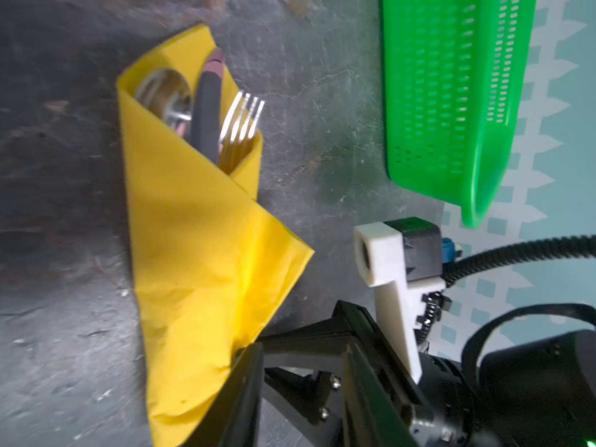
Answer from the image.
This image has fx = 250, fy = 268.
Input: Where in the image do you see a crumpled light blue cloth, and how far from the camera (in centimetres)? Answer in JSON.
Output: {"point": null, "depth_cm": null}
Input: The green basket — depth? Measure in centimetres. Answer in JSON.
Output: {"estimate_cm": 21.2}
